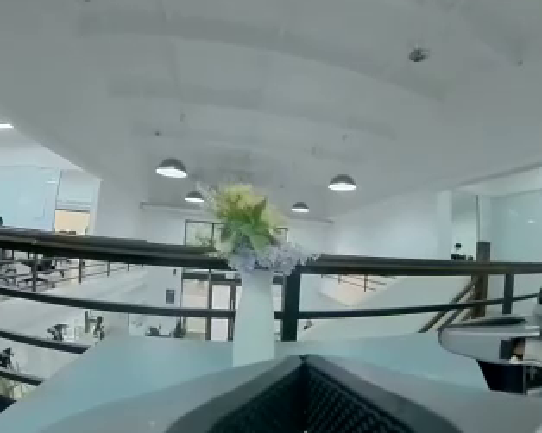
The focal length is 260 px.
[request] Tell me how far into the scene the surface at <487, 30> sits, measured from the camera. (in cm) Round it. Answer in JSON.
[reply] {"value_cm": 204}
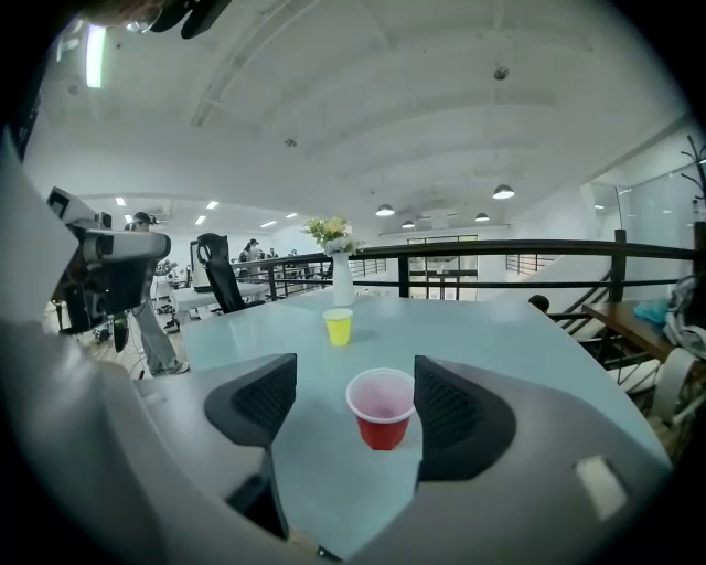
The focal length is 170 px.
[request] Tell me how far into the scene the surface at <477, 328> sits, measured from the camera. (in cm) Round it. Answer in JSON.
[reply] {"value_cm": 40}
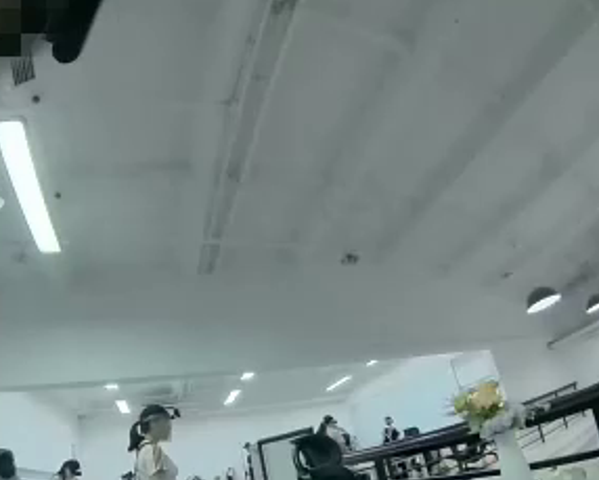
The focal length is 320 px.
[request] Tell me how far into the scene the flower vase located at <509, 449> sits, measured from the camera. (in cm) Round it. Answer in JSON.
[reply] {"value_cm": 72}
